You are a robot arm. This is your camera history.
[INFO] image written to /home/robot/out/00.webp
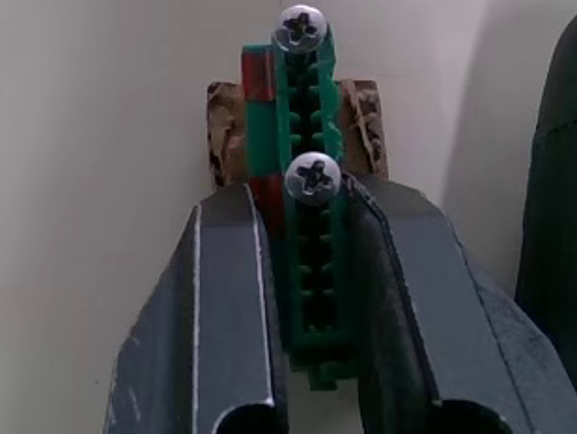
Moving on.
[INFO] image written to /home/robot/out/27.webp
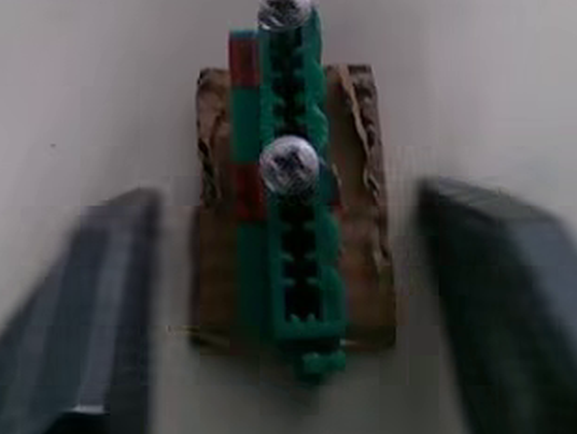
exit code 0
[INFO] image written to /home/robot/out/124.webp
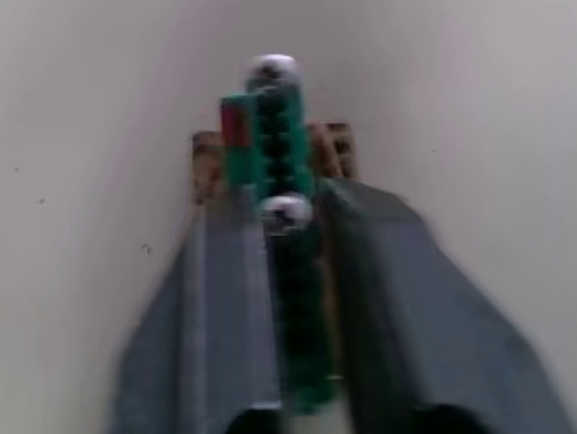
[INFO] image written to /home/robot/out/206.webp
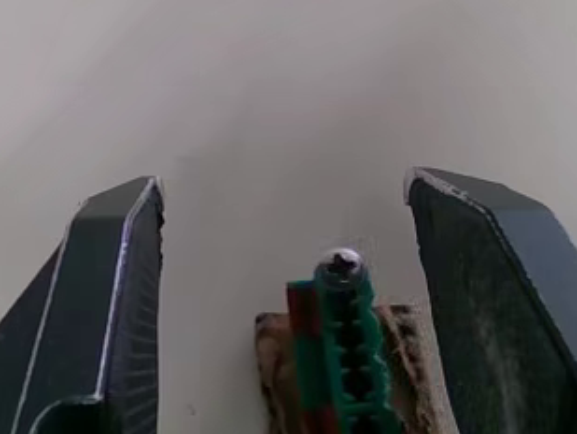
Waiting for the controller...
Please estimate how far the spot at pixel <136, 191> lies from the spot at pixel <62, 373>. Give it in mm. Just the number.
31
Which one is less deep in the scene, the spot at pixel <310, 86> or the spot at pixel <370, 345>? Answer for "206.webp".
spot at pixel <370, 345>
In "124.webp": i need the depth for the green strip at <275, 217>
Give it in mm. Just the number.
97
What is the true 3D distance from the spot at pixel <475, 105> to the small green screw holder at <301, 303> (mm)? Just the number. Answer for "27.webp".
44
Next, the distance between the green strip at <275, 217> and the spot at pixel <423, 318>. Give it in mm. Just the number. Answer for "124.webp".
33
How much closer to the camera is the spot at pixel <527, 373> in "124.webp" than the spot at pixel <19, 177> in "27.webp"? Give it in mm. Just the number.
33
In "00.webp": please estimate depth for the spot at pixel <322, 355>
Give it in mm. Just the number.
92
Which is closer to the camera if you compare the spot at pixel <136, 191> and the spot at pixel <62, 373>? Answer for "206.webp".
spot at pixel <62, 373>
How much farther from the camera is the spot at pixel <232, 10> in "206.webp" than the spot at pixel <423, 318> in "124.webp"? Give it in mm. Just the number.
83
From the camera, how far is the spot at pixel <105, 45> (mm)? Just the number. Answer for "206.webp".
146
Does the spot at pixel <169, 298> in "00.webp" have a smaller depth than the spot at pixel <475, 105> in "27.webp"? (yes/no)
Yes.
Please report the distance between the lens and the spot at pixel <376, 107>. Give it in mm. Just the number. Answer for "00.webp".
109
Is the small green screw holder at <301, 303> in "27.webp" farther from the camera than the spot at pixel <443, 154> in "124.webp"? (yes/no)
No.
